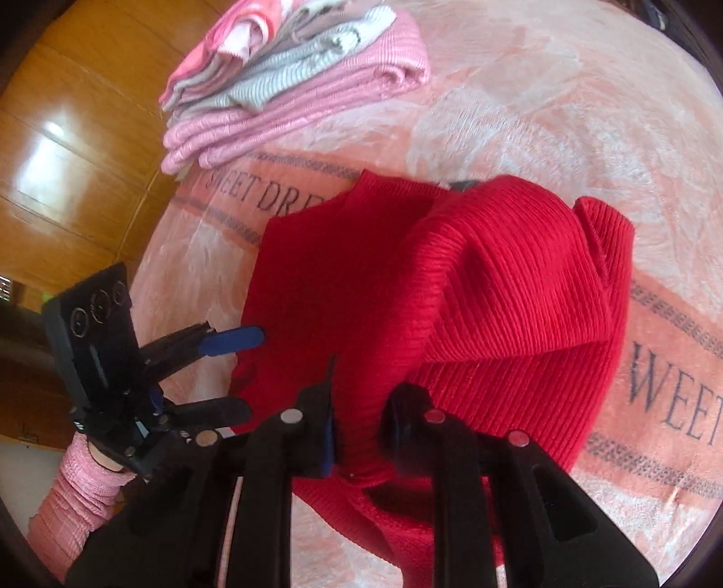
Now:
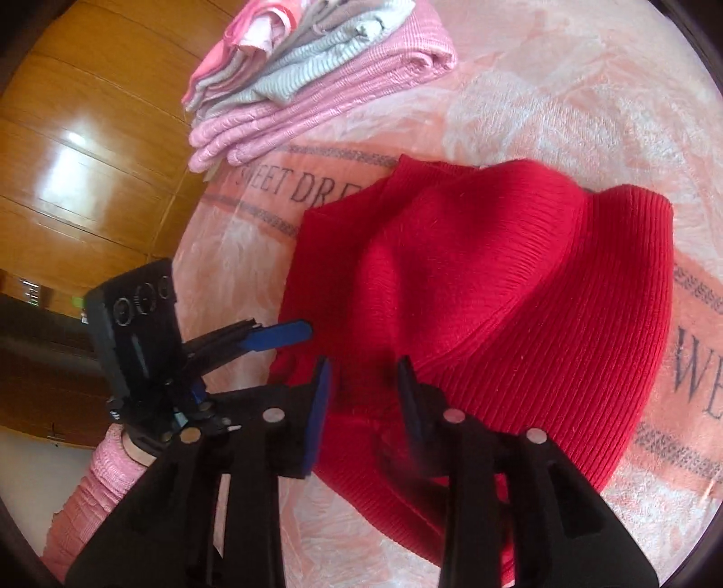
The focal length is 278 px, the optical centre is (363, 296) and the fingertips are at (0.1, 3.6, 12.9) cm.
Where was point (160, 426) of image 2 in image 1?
[121, 437]
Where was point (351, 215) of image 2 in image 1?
[312, 226]
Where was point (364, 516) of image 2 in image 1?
[325, 518]
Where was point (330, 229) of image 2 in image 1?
[292, 239]
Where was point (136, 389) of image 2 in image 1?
[96, 399]
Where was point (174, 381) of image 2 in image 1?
[132, 389]
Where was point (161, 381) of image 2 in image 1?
[119, 391]
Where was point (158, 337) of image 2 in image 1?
[115, 344]
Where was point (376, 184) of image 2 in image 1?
[338, 197]
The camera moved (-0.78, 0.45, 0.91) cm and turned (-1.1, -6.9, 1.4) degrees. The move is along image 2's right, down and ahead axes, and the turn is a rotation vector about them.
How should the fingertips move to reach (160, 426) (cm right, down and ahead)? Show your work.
Same point in image 1: (121, 437)
Lens distortion: too large to triangulate
Estimated depth ≈ 11.5 cm
Right of the camera ≈ -11.7 cm
Down from the camera ≈ 7.5 cm
From the fingertips = (right, down, depth) − fingertips = (-11.7, 7.5, 11.5) − (0.1, 3.6, 12.9) = (-11.8, 3.9, -1.4) cm
Between the fingers? no
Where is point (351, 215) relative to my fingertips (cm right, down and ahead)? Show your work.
Same point in image 1: (312, 226)
Lens distortion: small
With the camera's turn undone = (312, 226) rotated by (1.1, 6.9, -1.4) degrees = (344, 222)
Parallax in x = 344 − 351 = -7 px, too small to triangulate
Estimated depth ≈ 24.9 cm
Right of the camera ≈ -1.0 cm
Down from the camera ≈ -7.5 cm
From the fingertips = (right, down, depth) − fingertips = (-1.0, -7.5, 24.9) − (0.1, 3.6, 12.9) = (-1.1, -11.1, 12.0) cm
Between the fingers? no
